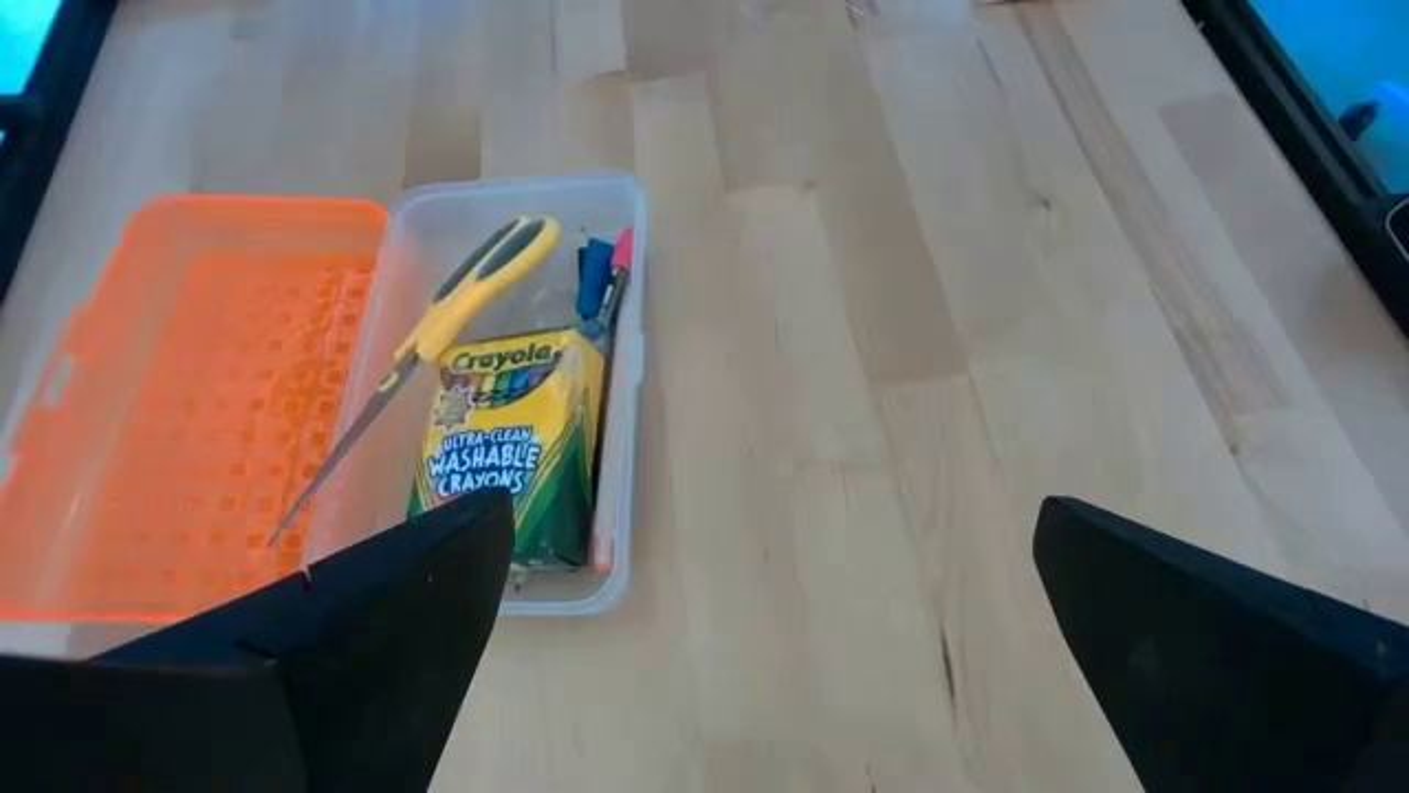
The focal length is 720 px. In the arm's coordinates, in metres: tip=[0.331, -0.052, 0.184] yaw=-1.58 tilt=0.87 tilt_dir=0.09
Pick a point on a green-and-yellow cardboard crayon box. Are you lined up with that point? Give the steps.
Green-and-yellow cardboard crayon box: at (511, 441)
Going straight down, the gripper lands at: (792, 694)
Gap right in the picture: about -0.108 m
Gap up in the picture: about 0.091 m
Picture right, in the arm's axes = (cos(yaw), sin(yaw)) = (cos(-1.58), sin(-1.58)) = (-0.009, -1.000)
Picture up, in the arm's axes = (-sin(yaw), cos(yaw)) = (1.000, -0.009)
Move = gap right * picture right + gap up * picture up = -0.108 * (-0.009, -1.000) + 0.091 * (1.000, -0.009) = (0.092, 0.107) m
Goal = tip + move = (0.331, -0.052) + (0.092, 0.107) = (0.423, 0.055) m
Length of the move = sqrt(0.092^2 + 0.107^2) = 0.141 m
Lined up (within 0.02 m)? 0.141 >= 0.02, so no
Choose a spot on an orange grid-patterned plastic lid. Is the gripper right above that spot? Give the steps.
Orange grid-patterned plastic lid: at (188, 408)
Going straight down, the gripper lands at: (792, 694)
Gap right in the picture: about -0.295 m
Gap up in the picture: about 0.134 m
Picture right, in the arm's axes = (cos(yaw), sin(yaw)) = (cos(-1.58), sin(-1.58)) = (-0.009, -1.000)
Picture up, in the arm's axes = (-sin(yaw), cos(yaw)) = (1.000, -0.009)
Move = gap right * picture right + gap up * picture up = -0.295 * (-0.009, -1.000) + 0.134 * (1.000, -0.009) = (0.137, 0.294) m
Goal = tip + move = (0.331, -0.052) + (0.137, 0.294) = (0.468, 0.242) m
Length of the move = sqrt(0.137^2 + 0.294^2) = 0.324 m
Lined up (within 0.02 m)? 0.324 >= 0.02, so no
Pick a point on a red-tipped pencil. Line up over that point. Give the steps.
Red-tipped pencil: at (619, 261)
Going straight down, the gripper lands at: (792, 694)
Gap right in the picture: about -0.074 m
Gap up in the picture: about 0.197 m
Picture right, in the arm's axes = (cos(yaw), sin(yaw)) = (cos(-1.58), sin(-1.58)) = (-0.009, -1.000)
Picture up, in the arm's axes = (-sin(yaw), cos(yaw)) = (1.000, -0.009)
Move = gap right * picture right + gap up * picture up = -0.074 * (-0.009, -1.000) + 0.197 * (1.000, -0.009) = (0.198, 0.072) m
Goal = tip + move = (0.331, -0.052) + (0.198, 0.072) = (0.529, 0.020) m
Length of the move = sqrt(0.198^2 + 0.072^2) = 0.211 m
Lined up before the move (within 0.02 m)? 0.211 >= 0.02, so no
